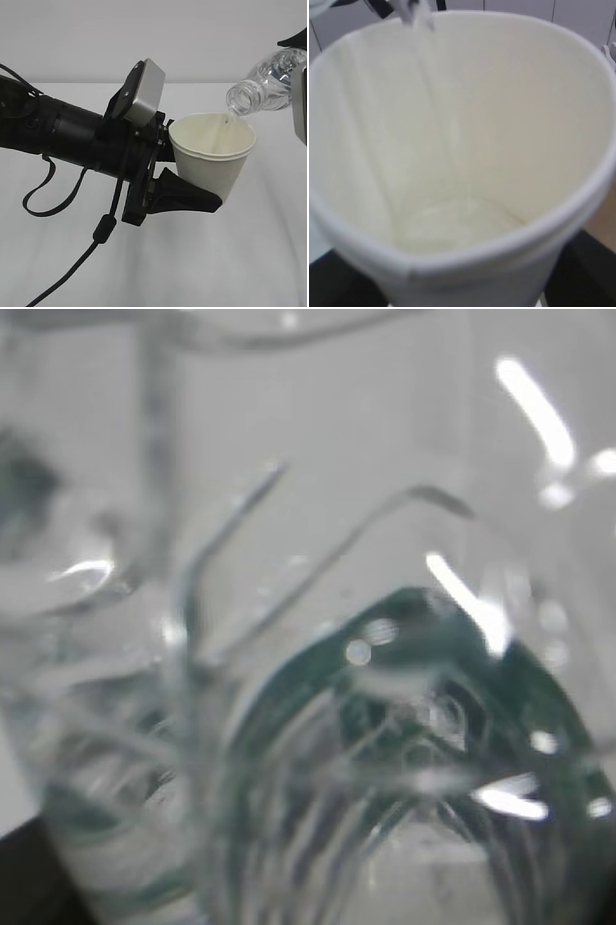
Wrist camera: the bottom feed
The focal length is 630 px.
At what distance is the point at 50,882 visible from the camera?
67mm

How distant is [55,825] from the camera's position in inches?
3.14

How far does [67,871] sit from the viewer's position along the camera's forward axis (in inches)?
2.73

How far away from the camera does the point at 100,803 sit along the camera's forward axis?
0.09 meters

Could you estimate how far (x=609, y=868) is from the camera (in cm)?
6.9
